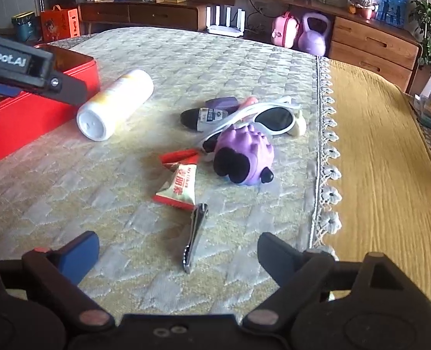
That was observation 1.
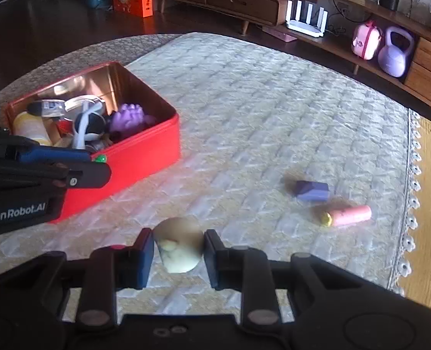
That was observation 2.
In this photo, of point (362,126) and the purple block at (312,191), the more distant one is point (362,126).
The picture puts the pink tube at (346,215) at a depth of 0.28 m.
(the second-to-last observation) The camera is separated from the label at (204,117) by 0.31 m.
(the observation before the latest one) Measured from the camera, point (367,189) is 0.27 m away.
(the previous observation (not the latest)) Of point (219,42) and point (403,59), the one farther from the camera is point (403,59).
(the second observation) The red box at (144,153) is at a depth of 0.29 m.
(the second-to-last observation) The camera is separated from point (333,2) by 1.48 m.
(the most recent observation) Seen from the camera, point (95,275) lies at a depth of 0.07 m.
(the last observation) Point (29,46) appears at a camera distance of 1.81 m.
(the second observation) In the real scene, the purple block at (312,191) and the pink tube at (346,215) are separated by 0.05 m, point to point.
